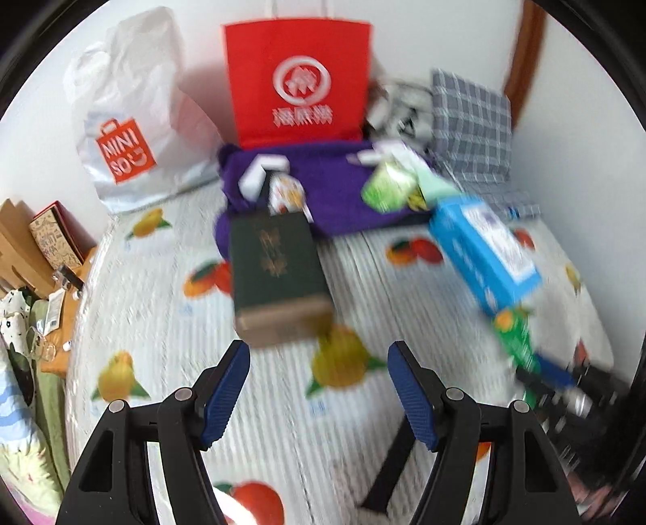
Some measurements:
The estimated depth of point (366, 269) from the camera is 28.3 cm.
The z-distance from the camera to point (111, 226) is 31.8 cm.
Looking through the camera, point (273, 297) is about 18.7 cm away.
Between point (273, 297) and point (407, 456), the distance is 18.4 cm.
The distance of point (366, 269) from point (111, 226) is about 43.3 cm.
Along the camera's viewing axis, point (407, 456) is 16.8 cm out.
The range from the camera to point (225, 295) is 25.6 cm.
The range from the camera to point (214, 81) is 32.0 cm.
